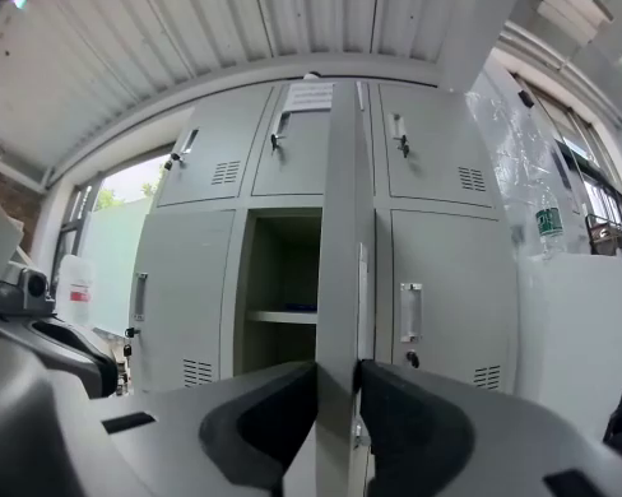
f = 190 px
depth to the door @ [344, 255] (mm): 105
distance between the spot at pixel [326, 398] and the door @ [344, 255] (mm): 83
depth reading for the spot at pixel [357, 280] (mm): 102
